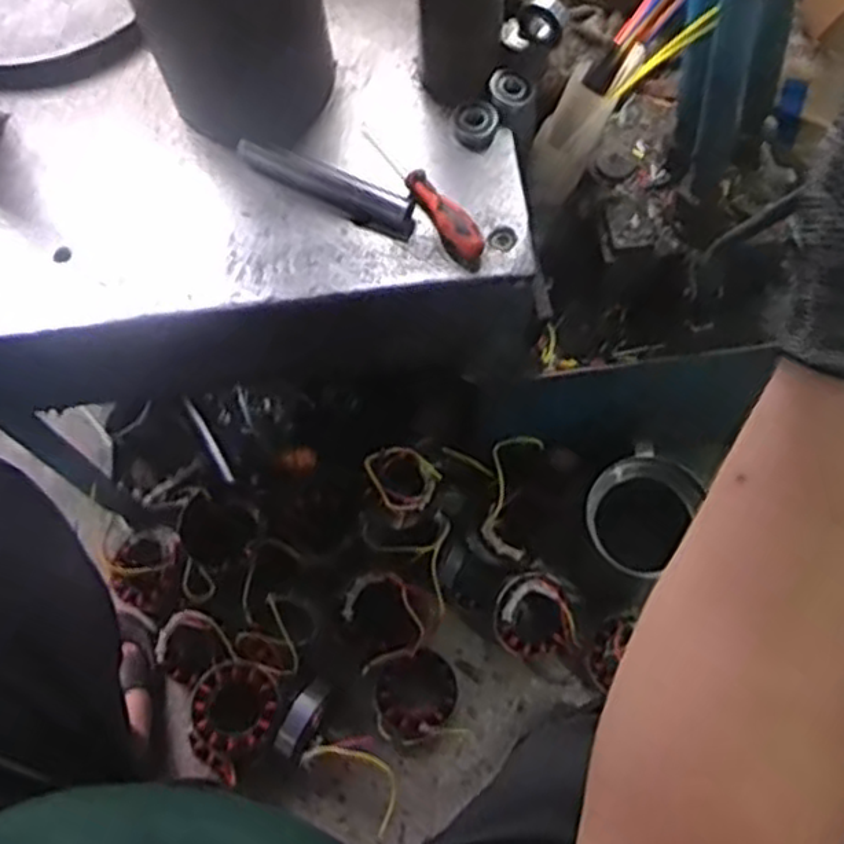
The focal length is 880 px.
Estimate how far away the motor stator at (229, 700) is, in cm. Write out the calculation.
Opposite edges: (228, 660), (228, 751)
True size across the line of sight ~ 9.2 cm
Size in the image = 751 - 660 = 91 px
Depth = focal length * true size / size in the image = 880 * 9.2 / 91 = 89.0 cm
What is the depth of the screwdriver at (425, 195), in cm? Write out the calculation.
Opposite edges: (364, 126), (468, 270)
True size across the line of sight ~ 13.1 cm
Size in the image = sqrt((468 - 364)**2 + (270 - 126)**2) = 178 px
Depth = focal length * true size / size in the image = 880 * 13.1 / 178 = 64.8 cm
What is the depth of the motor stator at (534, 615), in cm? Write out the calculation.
Opposite edges: (532, 571), (532, 659)
True size across the line of sight ~ 9.3 cm
Size in the image = 659 - 571 = 88 px
Depth = focal length * true size / size in the image = 880 * 9.3 / 88 = 93.0 cm
